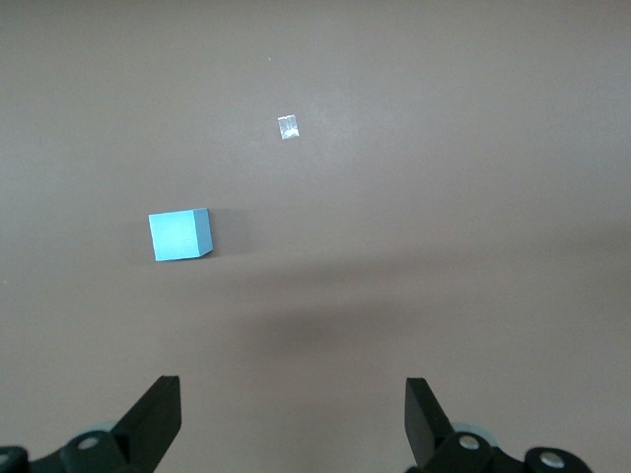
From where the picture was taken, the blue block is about 0.48 meters away.
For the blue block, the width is 0.07 meters.
